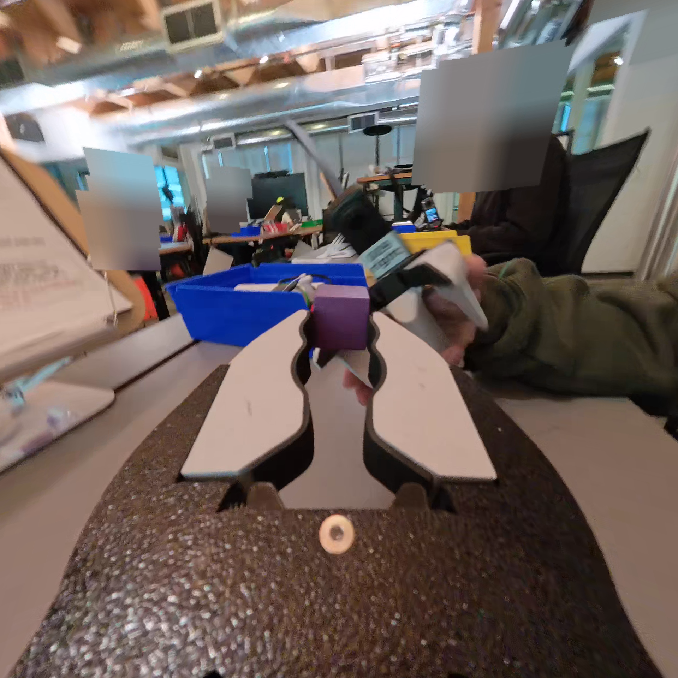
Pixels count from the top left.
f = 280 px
- far object the blue bin seen at (x=235, y=311) vs the purple cube seen at (x=341, y=317): blue bin
- Euclidean distance the blue bin seen at (x=235, y=311) to the olive sleeve seen at (x=572, y=322) (m): 0.420
- the olive sleeve seen at (x=572, y=322) or the spot at (x=429, y=338) farther away: olive sleeve seen at (x=572, y=322)
